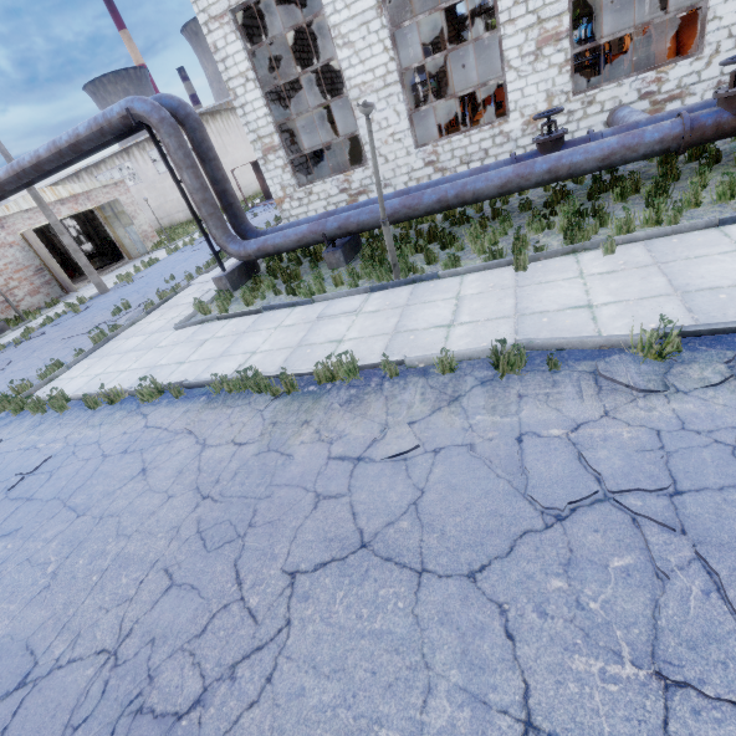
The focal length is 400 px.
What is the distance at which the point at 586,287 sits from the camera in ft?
19.9

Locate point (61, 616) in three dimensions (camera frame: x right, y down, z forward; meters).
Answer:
(-3.13, 2.54, 4.02)

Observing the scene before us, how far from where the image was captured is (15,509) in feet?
19.8

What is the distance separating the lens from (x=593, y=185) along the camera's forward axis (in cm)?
928

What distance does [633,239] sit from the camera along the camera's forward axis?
266 inches

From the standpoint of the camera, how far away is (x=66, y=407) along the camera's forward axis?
28.7 feet

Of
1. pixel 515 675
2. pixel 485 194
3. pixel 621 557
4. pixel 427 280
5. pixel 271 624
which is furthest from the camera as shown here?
pixel 485 194

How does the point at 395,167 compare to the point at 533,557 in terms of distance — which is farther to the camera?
the point at 395,167

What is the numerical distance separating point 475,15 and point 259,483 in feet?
104

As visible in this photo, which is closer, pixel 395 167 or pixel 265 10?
pixel 395 167

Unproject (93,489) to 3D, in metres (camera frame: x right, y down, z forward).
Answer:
(-4.00, 1.78, 5.79)

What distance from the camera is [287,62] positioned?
16.5 metres

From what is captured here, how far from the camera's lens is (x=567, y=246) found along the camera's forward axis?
7.15 m

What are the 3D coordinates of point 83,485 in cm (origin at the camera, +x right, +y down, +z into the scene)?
(-427, 177, 596)

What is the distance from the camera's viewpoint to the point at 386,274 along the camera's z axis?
9.26 m

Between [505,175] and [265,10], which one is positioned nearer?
[505,175]

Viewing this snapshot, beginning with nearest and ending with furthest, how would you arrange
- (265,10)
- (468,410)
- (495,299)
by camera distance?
1. (468,410)
2. (495,299)
3. (265,10)

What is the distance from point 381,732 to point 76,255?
23.9 meters

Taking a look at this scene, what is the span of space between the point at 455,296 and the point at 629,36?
23.0m

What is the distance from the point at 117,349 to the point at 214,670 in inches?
419

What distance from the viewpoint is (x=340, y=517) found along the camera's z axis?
155 inches

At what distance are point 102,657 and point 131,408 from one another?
16.9 feet

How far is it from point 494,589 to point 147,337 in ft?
37.9
